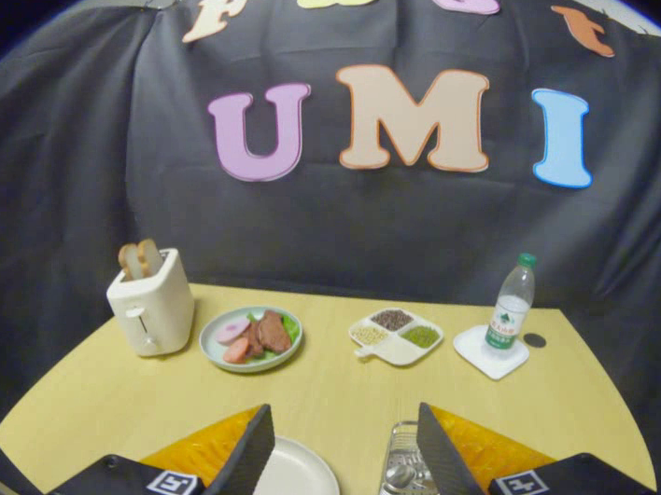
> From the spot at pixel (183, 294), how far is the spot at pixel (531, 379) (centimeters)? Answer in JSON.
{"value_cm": 75.9}
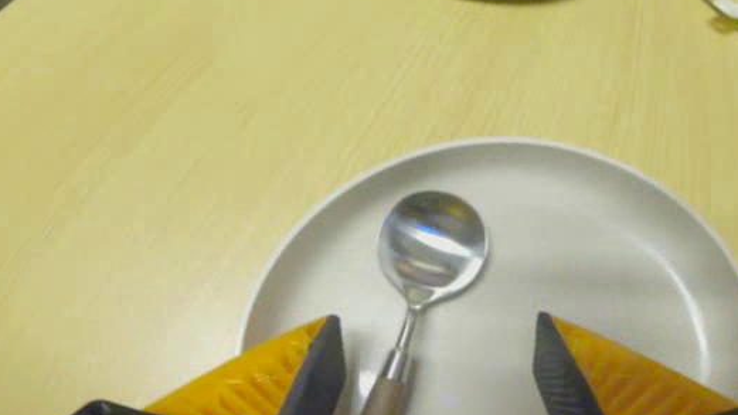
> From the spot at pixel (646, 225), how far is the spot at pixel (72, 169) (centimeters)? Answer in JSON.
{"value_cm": 32.6}
